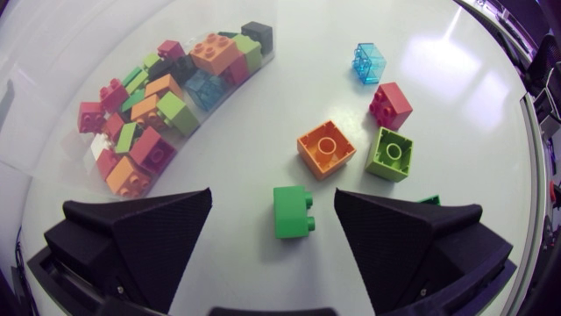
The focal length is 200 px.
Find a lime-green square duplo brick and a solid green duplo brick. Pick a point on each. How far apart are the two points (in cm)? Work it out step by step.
Lime-green square duplo brick: at (389, 154), depth: about 14.0 cm
Solid green duplo brick: at (294, 211), depth: about 11.2 cm
Difference across the image: about 8.8 cm
Depth difference = 14.0 - 11.2 = 2.8 cm
Distance = sqrt(difference across the image^2 + depth difference^2) = sqrt(8.8^2 + 2.8^2) = 9.2 cm
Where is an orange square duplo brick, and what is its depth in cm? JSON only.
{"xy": [326, 150], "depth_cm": 14.7}
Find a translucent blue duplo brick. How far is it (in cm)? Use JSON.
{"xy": [370, 64], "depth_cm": 16.3}
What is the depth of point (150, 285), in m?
0.04
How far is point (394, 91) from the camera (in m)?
0.14
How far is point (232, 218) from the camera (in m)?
0.14
